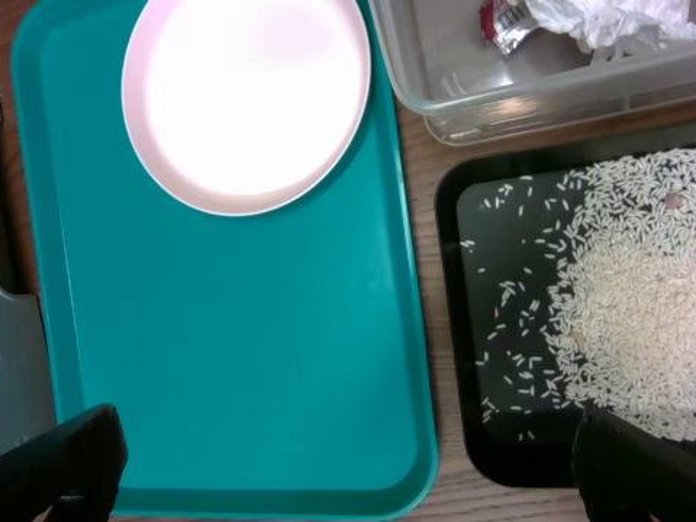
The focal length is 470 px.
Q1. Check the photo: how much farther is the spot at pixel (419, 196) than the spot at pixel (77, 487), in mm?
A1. ~230mm

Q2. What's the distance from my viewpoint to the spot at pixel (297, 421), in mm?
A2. ~338mm

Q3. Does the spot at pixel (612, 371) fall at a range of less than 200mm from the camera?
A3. no

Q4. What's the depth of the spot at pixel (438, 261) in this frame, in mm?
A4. ~308mm

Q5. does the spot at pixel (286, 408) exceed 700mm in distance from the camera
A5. no

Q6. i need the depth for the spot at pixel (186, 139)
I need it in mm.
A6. ~353mm

